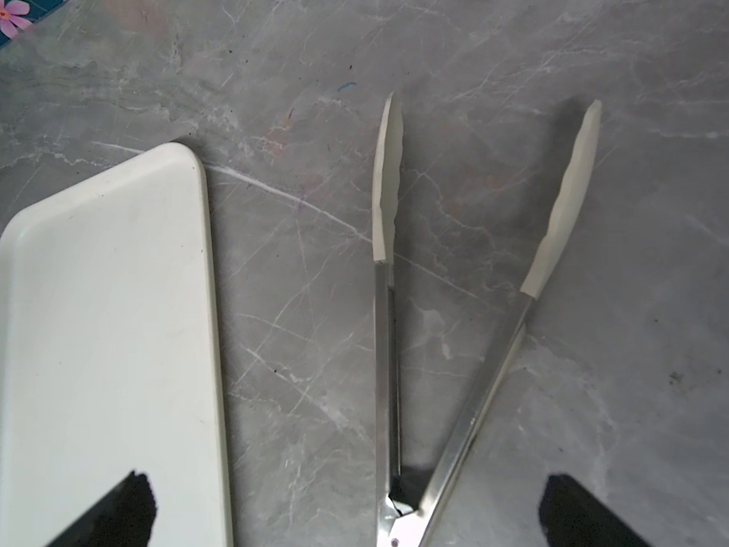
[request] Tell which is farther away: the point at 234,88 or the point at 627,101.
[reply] The point at 234,88.
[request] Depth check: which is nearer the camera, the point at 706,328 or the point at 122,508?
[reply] The point at 122,508.
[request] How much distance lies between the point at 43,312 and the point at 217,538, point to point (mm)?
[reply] 228 millimetres.
